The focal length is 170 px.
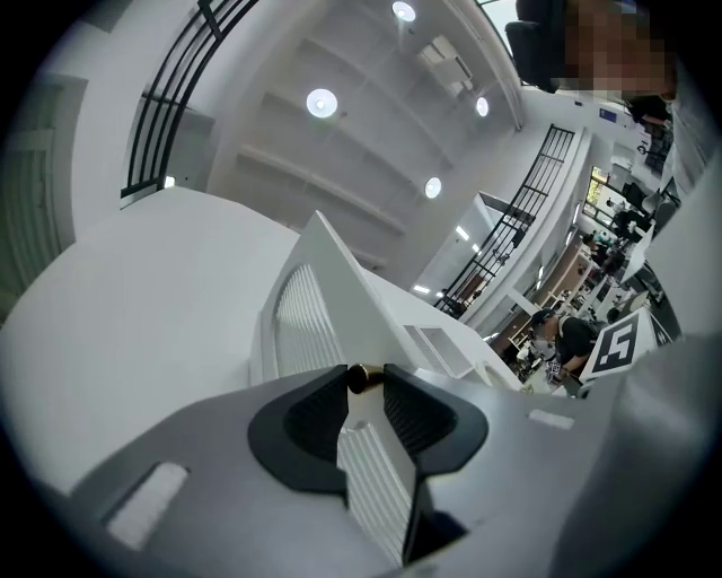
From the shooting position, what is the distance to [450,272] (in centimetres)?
633.5

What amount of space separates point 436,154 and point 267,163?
4.630 metres

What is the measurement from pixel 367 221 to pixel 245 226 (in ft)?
13.433

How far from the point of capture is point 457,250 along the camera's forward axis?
574.1 centimetres

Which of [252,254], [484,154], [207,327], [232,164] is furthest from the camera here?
[484,154]

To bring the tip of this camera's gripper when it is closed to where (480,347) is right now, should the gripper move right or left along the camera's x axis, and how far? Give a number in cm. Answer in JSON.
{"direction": "right", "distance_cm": 148.5}

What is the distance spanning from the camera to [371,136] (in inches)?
133.19

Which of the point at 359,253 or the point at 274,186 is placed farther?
the point at 359,253

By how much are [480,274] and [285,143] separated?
5979 millimetres

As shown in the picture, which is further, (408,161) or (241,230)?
(408,161)

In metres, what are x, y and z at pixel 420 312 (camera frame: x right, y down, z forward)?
(0.585, 0.267, 1.710)

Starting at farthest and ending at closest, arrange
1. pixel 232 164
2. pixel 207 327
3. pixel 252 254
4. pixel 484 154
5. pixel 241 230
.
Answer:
pixel 484 154 > pixel 232 164 > pixel 241 230 > pixel 252 254 > pixel 207 327

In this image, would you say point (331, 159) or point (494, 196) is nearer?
point (331, 159)

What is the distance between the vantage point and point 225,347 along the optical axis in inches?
18.03

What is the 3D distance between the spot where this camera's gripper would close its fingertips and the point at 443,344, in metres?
0.990

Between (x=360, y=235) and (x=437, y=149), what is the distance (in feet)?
11.724

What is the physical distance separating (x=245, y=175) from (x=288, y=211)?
131.7 centimetres

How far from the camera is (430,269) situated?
5.728m

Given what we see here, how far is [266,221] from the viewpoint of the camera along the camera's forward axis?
1481 mm

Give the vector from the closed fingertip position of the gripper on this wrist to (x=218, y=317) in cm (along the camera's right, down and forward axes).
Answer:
(-55.5, 6.4, 41.0)

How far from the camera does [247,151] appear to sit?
2.621 metres

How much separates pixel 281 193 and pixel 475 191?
18.145 ft

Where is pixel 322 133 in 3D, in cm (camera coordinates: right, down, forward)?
(-94.1, -343.7, 300.6)

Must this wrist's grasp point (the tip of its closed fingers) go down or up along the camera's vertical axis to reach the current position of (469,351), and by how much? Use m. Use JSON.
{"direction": "down", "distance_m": 0.637}

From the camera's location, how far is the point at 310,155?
3.229m

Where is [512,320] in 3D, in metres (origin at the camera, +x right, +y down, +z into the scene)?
(5.971, 1.350, 5.494)

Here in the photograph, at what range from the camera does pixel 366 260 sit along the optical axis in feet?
18.224
